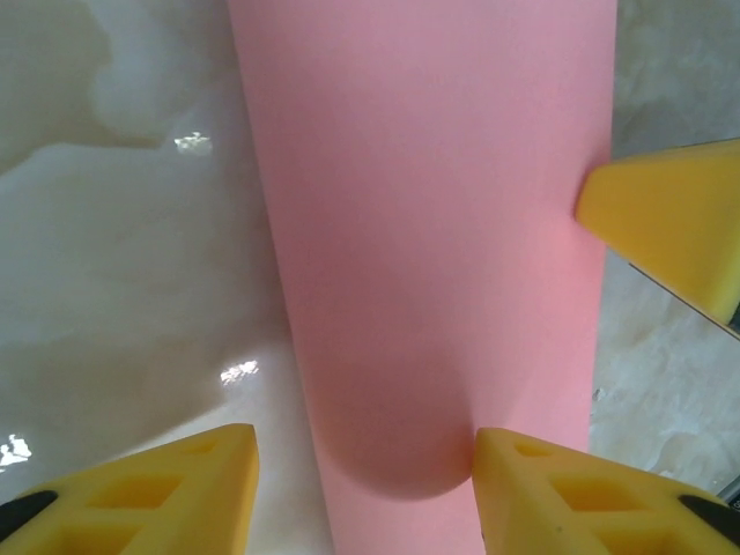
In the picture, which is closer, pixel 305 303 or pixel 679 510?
pixel 679 510

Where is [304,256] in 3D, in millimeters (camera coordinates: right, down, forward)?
(-12, -5, 92)

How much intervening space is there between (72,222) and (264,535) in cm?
9.3

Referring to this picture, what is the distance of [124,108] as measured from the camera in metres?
0.080

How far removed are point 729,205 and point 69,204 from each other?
0.114 m

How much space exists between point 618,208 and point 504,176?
26 millimetres

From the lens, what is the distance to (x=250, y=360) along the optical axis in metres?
0.105

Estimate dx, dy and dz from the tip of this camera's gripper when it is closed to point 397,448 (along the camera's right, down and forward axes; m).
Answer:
(0.007, 0.002, 0.005)

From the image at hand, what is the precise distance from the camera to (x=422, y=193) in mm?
81

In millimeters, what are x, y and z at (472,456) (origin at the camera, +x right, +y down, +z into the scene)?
(24, 39, 100)

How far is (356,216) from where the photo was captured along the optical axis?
3.30 inches

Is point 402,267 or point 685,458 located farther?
point 685,458

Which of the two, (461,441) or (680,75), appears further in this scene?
(680,75)

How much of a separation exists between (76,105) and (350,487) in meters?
0.097

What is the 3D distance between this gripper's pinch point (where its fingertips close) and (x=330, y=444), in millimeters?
17

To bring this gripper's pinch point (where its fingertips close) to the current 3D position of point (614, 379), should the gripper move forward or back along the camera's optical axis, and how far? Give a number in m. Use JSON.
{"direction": "forward", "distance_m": 0.097}

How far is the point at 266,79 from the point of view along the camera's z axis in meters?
0.083

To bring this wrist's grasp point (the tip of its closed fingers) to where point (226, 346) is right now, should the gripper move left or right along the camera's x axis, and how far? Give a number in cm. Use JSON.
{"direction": "left", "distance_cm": 3.1}

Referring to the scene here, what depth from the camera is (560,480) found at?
0.228ft

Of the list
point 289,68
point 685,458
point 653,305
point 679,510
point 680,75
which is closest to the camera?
point 679,510

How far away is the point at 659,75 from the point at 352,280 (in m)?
0.136

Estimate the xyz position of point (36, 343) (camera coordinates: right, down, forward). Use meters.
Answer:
(-0.061, 0.012, 0.083)

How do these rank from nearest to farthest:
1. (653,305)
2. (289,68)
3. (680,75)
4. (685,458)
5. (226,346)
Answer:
1. (289,68)
2. (226,346)
3. (680,75)
4. (653,305)
5. (685,458)

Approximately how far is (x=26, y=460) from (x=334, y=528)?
3.01 inches

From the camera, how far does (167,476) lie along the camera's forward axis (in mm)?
70

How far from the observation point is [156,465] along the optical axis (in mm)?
72

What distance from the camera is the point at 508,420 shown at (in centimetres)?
10.2
